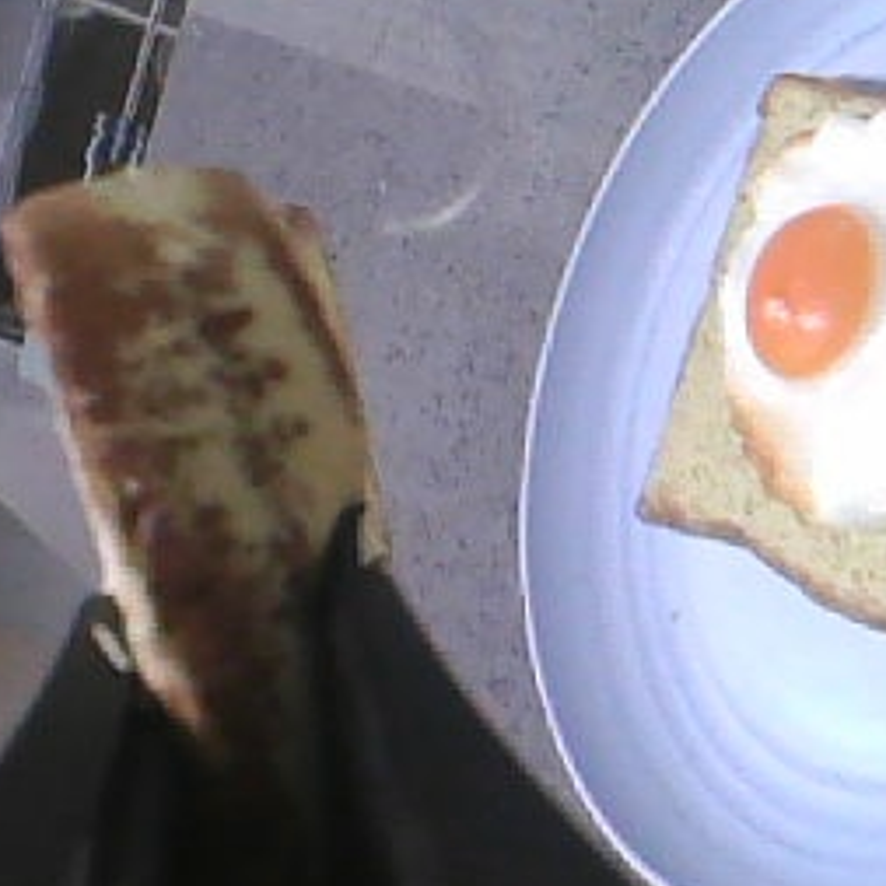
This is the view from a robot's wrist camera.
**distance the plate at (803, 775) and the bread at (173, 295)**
31.6 cm

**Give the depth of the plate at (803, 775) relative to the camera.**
37.2 cm

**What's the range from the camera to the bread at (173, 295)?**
10.5 cm

